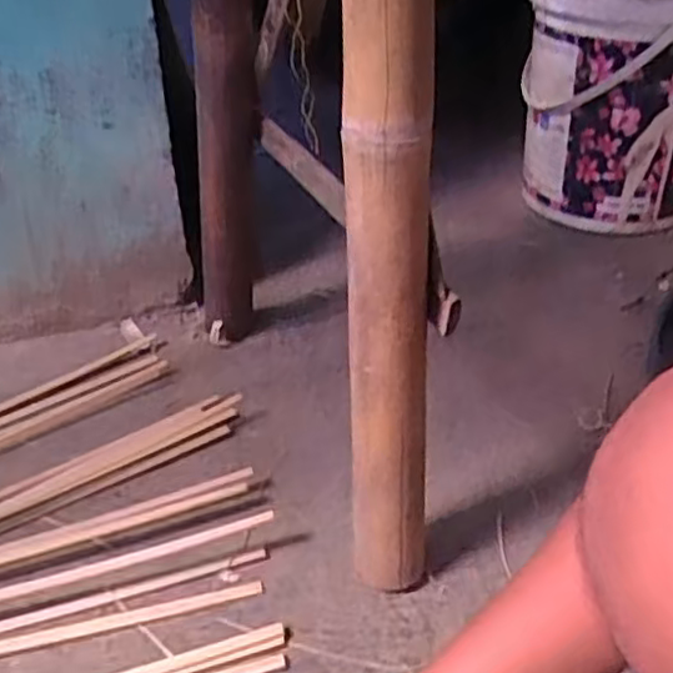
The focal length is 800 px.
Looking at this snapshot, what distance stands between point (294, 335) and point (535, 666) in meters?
0.642

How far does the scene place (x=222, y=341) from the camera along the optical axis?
3.305 ft

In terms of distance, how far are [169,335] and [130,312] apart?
0.193 ft

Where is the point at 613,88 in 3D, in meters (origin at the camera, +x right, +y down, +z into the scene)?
(0.386, -0.346, 1.112)

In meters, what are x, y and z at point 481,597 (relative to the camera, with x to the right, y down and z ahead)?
(0.126, 0.227, 0.702)

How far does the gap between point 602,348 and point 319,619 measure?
0.530 metres

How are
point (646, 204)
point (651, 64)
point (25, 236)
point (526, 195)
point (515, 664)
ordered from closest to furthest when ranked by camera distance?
1. point (515, 664)
2. point (25, 236)
3. point (651, 64)
4. point (646, 204)
5. point (526, 195)

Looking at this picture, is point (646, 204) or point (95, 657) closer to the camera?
point (95, 657)

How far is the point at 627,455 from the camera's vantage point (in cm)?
25.7

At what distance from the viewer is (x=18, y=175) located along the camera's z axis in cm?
90.1

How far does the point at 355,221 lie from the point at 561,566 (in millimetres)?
250

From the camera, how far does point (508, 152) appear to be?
4.813 ft

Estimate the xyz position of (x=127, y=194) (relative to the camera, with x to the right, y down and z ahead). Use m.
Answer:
(-0.249, -0.170, 0.958)

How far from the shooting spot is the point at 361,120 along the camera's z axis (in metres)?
0.498

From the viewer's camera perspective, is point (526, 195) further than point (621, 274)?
Yes

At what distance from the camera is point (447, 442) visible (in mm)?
855

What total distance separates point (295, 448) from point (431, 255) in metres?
0.358

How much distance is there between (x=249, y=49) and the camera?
0.772m

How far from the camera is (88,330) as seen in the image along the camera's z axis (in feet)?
3.340

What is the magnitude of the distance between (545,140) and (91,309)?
724 millimetres

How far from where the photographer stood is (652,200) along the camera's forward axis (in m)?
1.208

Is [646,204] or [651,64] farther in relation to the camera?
[646,204]

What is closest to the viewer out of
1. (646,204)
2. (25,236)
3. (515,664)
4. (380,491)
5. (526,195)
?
(515,664)
